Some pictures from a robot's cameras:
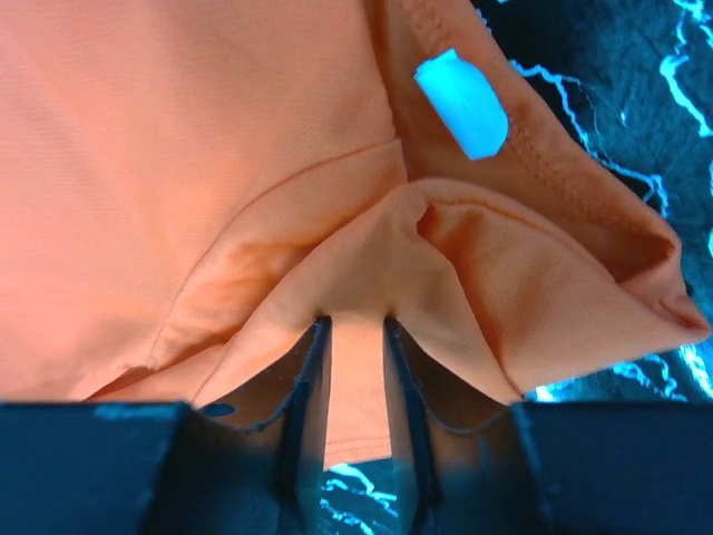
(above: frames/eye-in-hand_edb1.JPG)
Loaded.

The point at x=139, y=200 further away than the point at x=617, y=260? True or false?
true
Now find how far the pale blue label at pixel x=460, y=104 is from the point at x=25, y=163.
It's about 15.6 cm.
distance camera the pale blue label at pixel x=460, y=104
Somewhere near 10.5 cm.
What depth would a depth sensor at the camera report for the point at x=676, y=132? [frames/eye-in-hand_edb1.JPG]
10.6 cm, roughly.
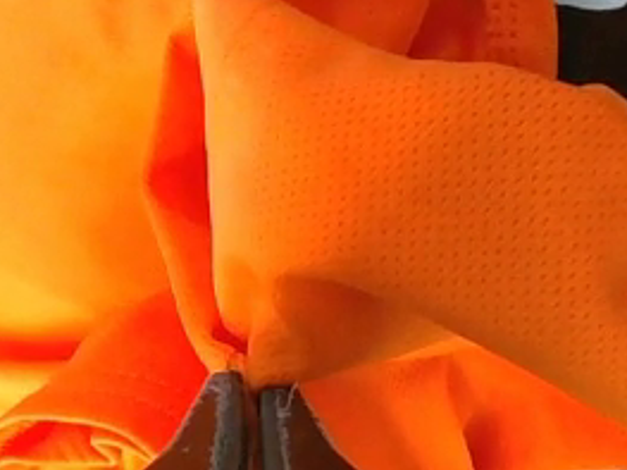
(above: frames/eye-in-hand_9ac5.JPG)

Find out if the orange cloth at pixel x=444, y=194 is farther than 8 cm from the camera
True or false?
true
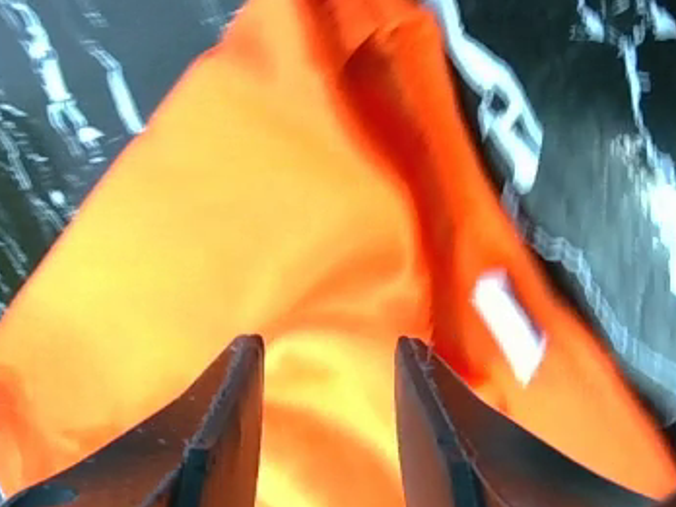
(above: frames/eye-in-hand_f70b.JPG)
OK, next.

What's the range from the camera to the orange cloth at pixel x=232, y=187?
Depth: 24.5 cm.
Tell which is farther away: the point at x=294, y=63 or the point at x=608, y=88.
I think the point at x=294, y=63.
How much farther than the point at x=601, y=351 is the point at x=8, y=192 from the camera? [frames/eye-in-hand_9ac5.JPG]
Estimated 13.1 cm.
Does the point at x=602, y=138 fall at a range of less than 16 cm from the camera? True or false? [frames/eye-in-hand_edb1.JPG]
true
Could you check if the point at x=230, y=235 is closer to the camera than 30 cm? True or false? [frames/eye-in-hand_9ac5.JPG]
true
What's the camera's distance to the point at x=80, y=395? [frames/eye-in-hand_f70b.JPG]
Its depth is about 42.7 cm.
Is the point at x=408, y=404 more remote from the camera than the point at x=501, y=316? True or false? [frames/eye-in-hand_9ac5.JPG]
true
